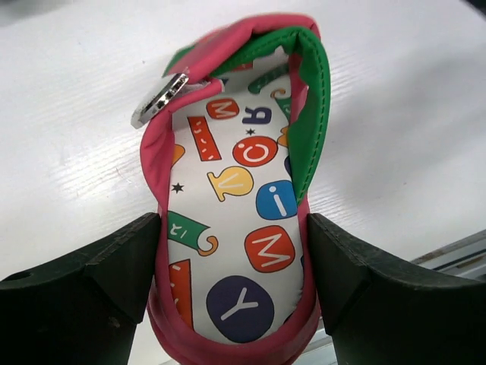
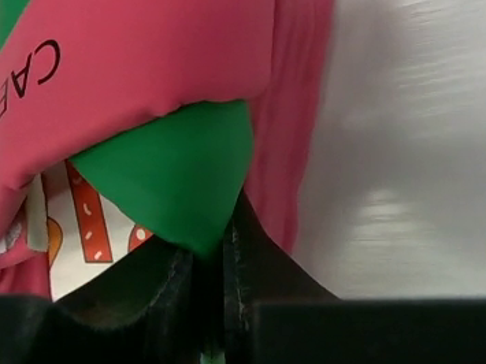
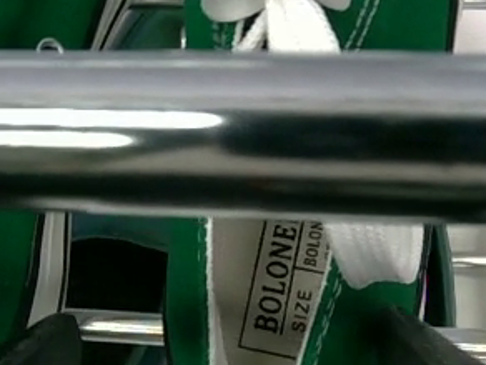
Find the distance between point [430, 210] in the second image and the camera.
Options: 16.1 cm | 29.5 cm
16.1 cm
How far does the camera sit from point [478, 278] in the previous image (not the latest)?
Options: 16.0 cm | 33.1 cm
16.0 cm
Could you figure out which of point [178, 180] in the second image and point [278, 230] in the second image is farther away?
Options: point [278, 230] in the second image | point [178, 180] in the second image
point [278, 230] in the second image
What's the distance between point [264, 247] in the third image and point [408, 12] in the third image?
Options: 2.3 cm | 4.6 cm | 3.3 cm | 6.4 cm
6.4 cm
